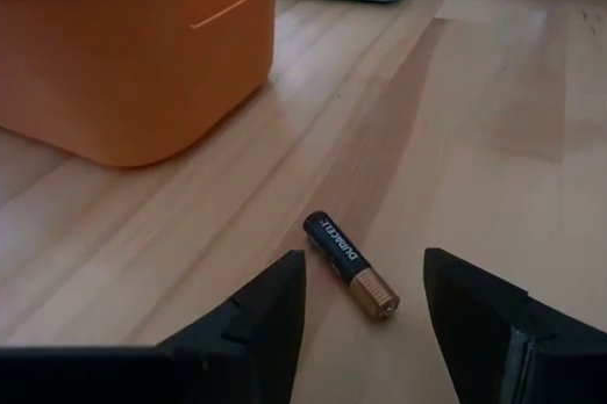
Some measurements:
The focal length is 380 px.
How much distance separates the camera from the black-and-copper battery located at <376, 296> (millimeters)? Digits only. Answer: 112
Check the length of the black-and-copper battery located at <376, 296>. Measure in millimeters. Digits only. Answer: 43
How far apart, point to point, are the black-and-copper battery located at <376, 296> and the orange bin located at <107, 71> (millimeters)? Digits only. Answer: 116
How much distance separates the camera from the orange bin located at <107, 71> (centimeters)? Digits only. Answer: 12.7
